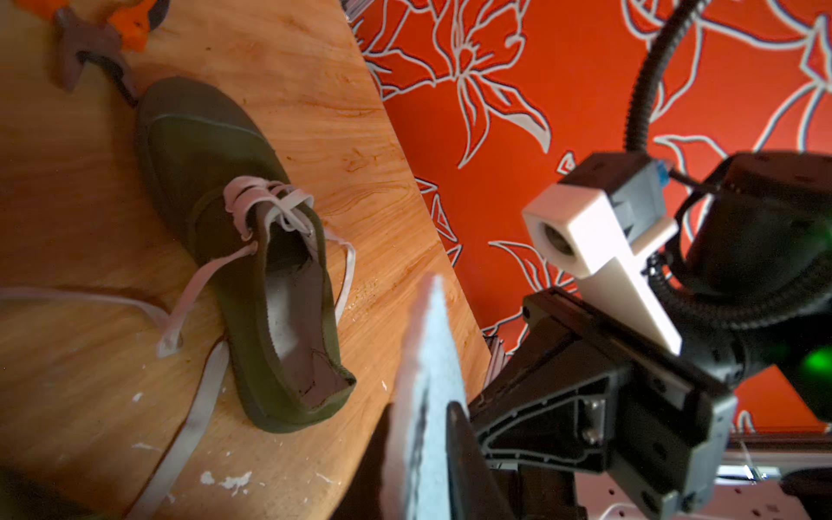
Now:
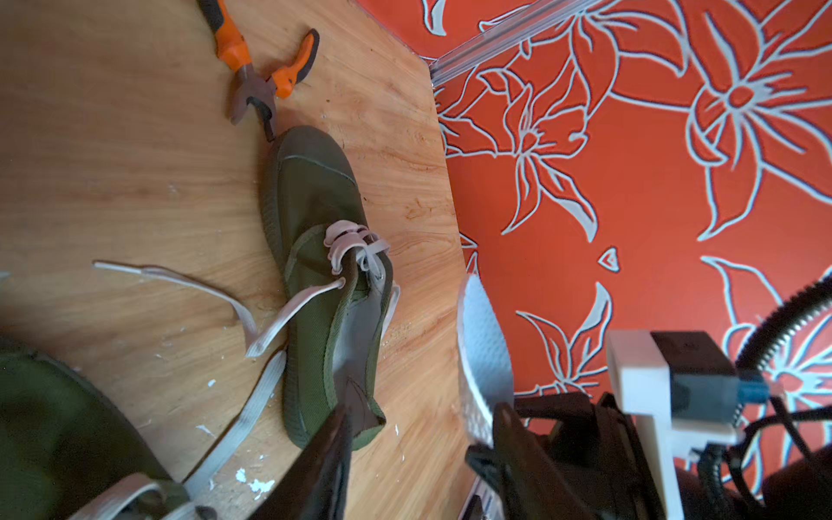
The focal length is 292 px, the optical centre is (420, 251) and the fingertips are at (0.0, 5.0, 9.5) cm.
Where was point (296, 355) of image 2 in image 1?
[233, 341]
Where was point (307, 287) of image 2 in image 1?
[209, 262]
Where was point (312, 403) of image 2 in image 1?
[261, 383]
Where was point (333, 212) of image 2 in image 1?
[233, 172]
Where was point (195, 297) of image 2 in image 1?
[82, 309]
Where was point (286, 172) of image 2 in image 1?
[159, 137]
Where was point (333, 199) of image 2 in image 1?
[229, 157]
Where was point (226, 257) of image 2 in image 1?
[114, 256]
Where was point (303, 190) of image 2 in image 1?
[186, 153]
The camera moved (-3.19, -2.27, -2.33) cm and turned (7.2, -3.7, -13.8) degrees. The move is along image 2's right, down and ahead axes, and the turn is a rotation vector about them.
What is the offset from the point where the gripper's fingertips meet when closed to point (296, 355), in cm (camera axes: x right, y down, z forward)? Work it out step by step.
Same point in image 1: (233, 341)
Lens distortion: small
With the camera's turn undone = (233, 341) rotated by (-7.2, 3.7, 13.8) degrees = (232, 332)
Parallax in x = 232 - 296 = -64 px
Pixels from centre = 232 - 420 = -188 px
Depth = (focal length * move right - pixels from centre * move ahead) / parallax = (292 * (-3.19) - (-188) * (-2.33)) / (-64) = (-931.48 - 438.04) / (-64) = -1369.52 / (-64) = 21.4 cm
Right of the camera ≈ -9.1 cm
Down from the camera ≈ 7.2 cm
From the fingertips = (right, down, depth) - fingertips = (-9.1, 7.2, 21.4) - (0.0, 5.0, 9.5) = (-9.1, 2.2, 11.9) cm
Would closing now pinch that exact spot? no
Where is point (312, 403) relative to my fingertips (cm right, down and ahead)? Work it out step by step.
Same point in image 1: (261, 383)
Lens distortion: small
With the camera's turn undone = (261, 383) rotated by (-7.2, 3.7, 13.8) degrees = (245, 382)
Parallax in x = 245 - 312 = -67 px
Pixels from centre = 245 - 420 = -175 px
Depth = (focal length * move right - pixels from centre * move ahead) / parallax = (292 * (-3.19) - (-175) * (-2.33)) / (-67) = (-931.48 - 407.75) / (-67) = -1339.23 / (-67) = 20.0 cm
Right of the camera ≈ -7.5 cm
Down from the camera ≈ 9.7 cm
From the fingertips = (right, down, depth) - fingertips = (-7.5, 9.7, 20.0) - (0.0, 5.0, 9.5) = (-7.5, 4.7, 10.5) cm
Would closing now pinch that exact spot? no
